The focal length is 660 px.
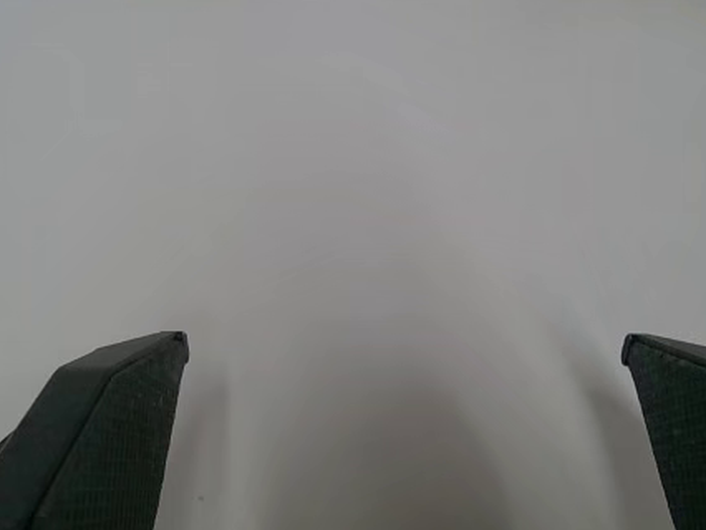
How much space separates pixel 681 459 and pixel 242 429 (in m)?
0.071

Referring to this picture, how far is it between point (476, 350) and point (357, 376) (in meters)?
0.026

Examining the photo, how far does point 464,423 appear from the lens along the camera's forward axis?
0.397 ft

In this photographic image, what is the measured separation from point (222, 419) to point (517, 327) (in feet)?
0.212

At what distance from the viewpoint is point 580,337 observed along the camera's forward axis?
5.44 inches

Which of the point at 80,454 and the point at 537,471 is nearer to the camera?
the point at 80,454

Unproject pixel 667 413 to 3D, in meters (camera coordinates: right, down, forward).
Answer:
(0.043, 0.021, 0.089)

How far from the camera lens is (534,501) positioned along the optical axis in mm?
110

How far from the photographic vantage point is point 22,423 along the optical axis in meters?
0.066

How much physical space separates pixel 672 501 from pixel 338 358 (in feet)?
0.214

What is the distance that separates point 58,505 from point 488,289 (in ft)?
0.351

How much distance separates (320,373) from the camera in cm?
12.7

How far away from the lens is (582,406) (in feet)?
0.409

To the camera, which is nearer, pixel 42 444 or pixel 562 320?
pixel 42 444

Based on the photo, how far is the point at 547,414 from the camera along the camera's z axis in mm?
123

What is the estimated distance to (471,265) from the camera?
0.153 metres

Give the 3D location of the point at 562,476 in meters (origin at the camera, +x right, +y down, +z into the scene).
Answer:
(0.037, 0.038, 0.114)

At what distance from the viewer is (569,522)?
0.352ft

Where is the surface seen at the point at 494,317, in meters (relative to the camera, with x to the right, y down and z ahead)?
(0.031, 0.011, 0.142)

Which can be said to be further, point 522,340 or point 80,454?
point 522,340
